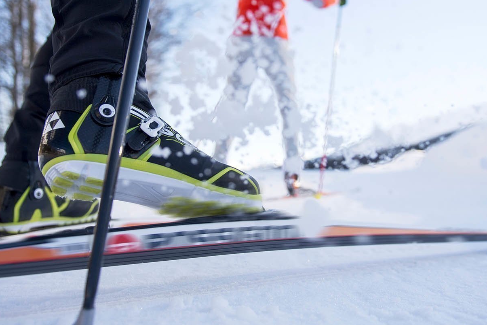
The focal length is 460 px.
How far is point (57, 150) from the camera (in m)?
1.162
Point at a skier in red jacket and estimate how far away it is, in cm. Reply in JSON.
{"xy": [270, 44], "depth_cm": 315.9}
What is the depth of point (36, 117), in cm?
161.1
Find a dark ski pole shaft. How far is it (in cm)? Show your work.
Pixel: (330, 98)
Endpoints: (319, 194), (341, 5)
Size in the image = √((341 − 319)² + (194 − 5)²) = 190 px
Actual size ≈ 143.3 cm
Depth = focal length × actual size ÷ size in the image = 460 × 143.3 ÷ 190 = 346.9 cm
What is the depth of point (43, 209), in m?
1.608
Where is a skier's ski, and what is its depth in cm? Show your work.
Pixel: (301, 195)
Endpoints: (263, 198), (340, 192)
Size in the image = √((340 − 263)² + (198 − 192)²) = 77 px
Actual size ≈ 49.3 cm
Depth = focal length × actual size ÷ size in the image = 460 × 49.3 ÷ 77 = 294.5 cm
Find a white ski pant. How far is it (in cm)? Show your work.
Pixel: (281, 83)
Endpoints: (250, 36), (285, 171)
Size in the image = √((285 − 250)² + (171 − 36)²) = 139 px
Actual size ≈ 90.0 cm
Depth = focal length × actual size ÷ size in the image = 460 × 90.0 ÷ 139 = 297.8 cm
